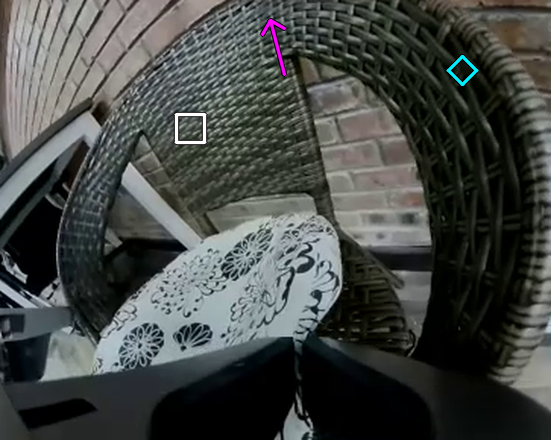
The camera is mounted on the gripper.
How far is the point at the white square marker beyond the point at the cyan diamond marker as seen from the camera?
10.3 inches

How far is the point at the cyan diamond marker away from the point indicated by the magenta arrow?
8.4 inches

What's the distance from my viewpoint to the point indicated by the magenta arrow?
7.9 inches

